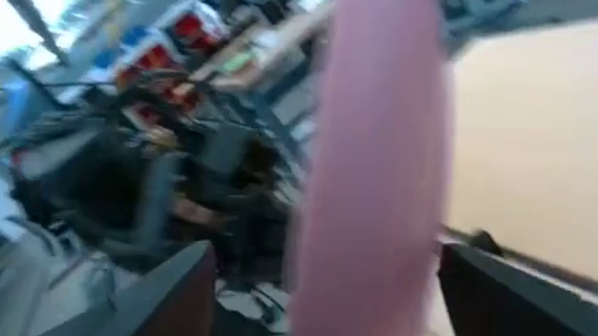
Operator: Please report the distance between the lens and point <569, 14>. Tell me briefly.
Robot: 289 centimetres, roughly.
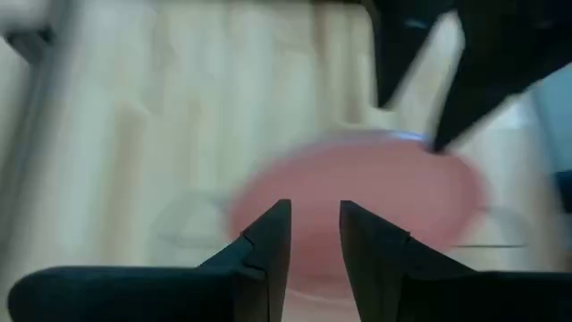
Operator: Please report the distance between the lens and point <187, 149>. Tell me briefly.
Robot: 41 centimetres, roughly.
